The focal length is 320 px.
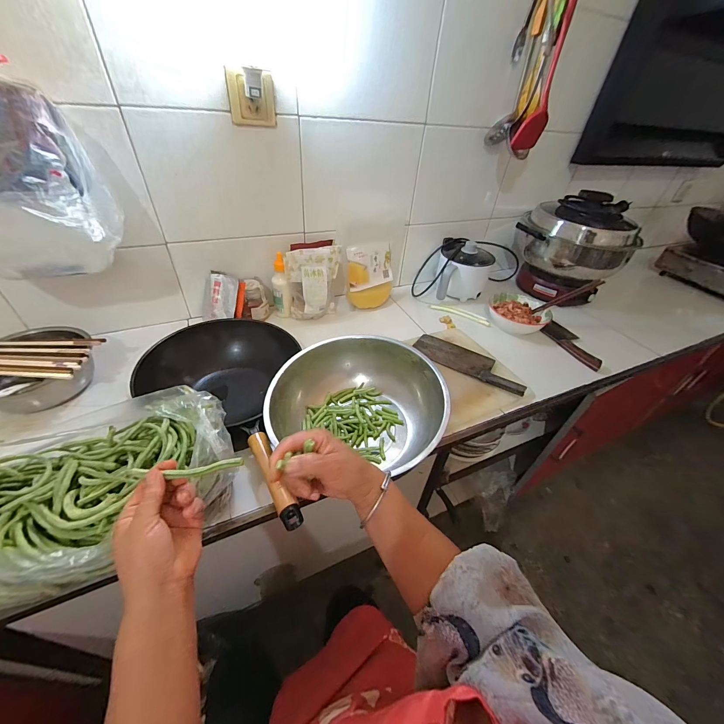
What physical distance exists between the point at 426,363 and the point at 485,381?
223 mm

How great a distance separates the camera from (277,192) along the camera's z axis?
0.772 metres

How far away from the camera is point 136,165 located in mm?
631

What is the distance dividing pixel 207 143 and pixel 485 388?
791mm

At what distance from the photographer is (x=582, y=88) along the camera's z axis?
40.64 inches

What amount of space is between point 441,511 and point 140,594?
3.048 feet

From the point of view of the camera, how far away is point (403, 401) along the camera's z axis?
604mm

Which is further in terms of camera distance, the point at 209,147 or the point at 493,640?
the point at 209,147

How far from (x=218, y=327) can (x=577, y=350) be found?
912mm

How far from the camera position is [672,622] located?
1.039 m

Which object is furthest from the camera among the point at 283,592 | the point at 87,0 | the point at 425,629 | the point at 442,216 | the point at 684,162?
the point at 684,162

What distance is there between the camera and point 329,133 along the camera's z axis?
27.93 inches

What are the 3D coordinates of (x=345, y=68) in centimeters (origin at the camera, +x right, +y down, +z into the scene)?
(-3.5, -62.8, 67.7)

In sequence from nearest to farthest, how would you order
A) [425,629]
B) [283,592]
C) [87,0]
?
[425,629], [87,0], [283,592]

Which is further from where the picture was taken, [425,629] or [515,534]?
[515,534]

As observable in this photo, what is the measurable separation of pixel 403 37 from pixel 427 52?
69 mm

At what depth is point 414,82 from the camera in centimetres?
74.6

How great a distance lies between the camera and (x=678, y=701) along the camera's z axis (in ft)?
3.095

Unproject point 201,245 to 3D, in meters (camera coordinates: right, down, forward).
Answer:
(-0.395, -0.286, 0.775)

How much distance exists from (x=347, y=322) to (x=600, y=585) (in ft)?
4.119

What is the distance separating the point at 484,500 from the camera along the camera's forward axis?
1.099m

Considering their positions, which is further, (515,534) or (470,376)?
(515,534)

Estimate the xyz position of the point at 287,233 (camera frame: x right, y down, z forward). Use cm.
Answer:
(-19.9, -34.1, 83.8)
